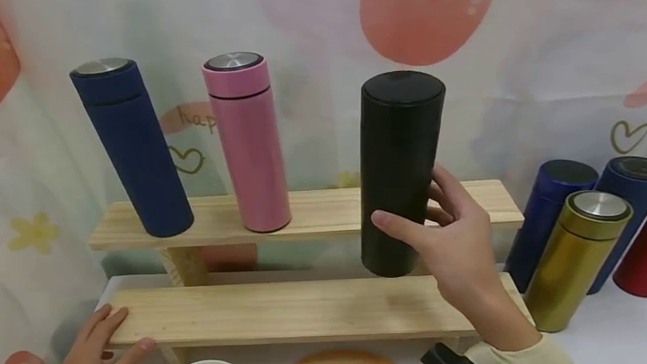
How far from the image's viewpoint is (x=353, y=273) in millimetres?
712

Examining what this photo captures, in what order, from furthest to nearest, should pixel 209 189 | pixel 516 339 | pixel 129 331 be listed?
pixel 209 189 → pixel 129 331 → pixel 516 339

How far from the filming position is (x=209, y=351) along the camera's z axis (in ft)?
1.856

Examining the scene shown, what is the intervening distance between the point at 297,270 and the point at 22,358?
41.8cm

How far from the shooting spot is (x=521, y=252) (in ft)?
1.956

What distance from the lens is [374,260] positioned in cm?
46.1

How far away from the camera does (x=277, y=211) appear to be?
531mm

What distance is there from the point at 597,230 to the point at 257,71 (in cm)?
39.7

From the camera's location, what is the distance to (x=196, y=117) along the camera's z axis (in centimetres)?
56.9

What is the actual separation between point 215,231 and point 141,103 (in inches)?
7.35

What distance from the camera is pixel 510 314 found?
1.101ft

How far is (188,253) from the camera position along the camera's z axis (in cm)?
62.5

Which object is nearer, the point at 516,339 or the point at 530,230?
the point at 516,339

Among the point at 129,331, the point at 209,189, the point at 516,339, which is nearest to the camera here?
the point at 516,339

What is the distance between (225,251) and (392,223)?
40.6 centimetres

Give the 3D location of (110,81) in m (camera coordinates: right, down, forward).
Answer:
(-0.215, -0.111, 0.442)

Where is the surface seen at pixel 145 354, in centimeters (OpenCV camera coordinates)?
(-22.1, 23.5, 49.5)

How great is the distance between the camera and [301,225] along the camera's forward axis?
53.4cm

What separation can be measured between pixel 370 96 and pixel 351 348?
0.389 m

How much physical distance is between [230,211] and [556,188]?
1.350 feet

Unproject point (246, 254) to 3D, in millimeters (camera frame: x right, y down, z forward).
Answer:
(-130, 135, 710)
